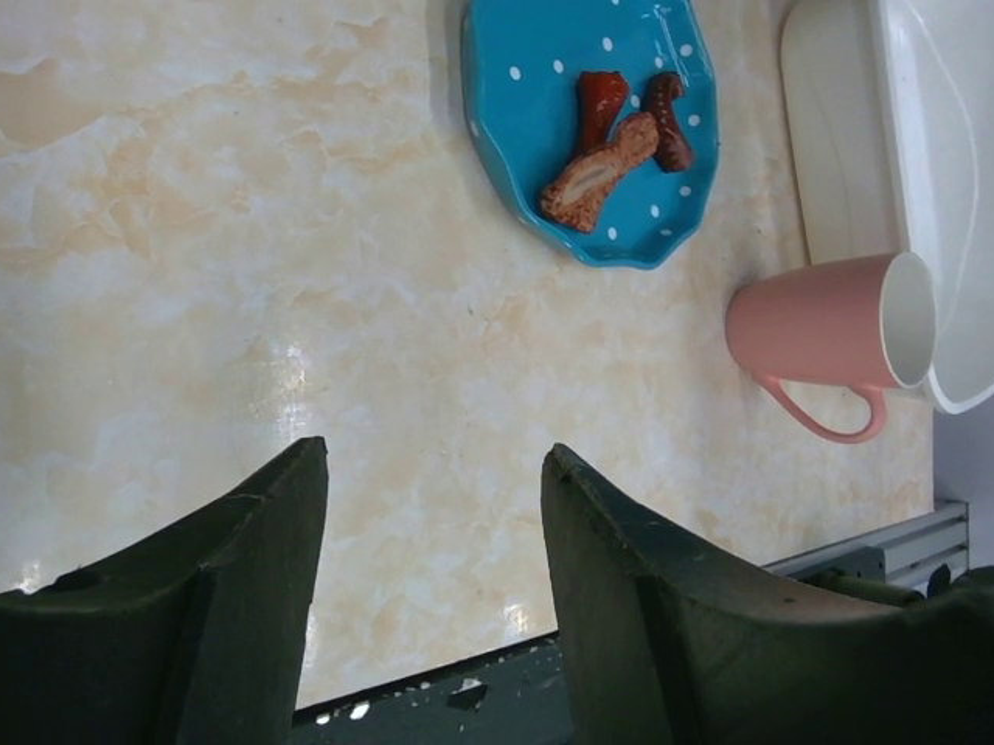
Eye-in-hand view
(1) Would a 100 millimetres advance of the TCP along its approach vector fall short of the mug seen at [831, 325]? (Y/N)
Solution: Y.
(2) How far into the scene is the blue plate seen at [535, 39], counting from the camera? Tell me briefly.
Solution: About 355 millimetres.
(3) Which way should the end effector shift to line up with the mug seen at [831, 325], left or right? Tell me briefly.
Solution: Right, no doubt.
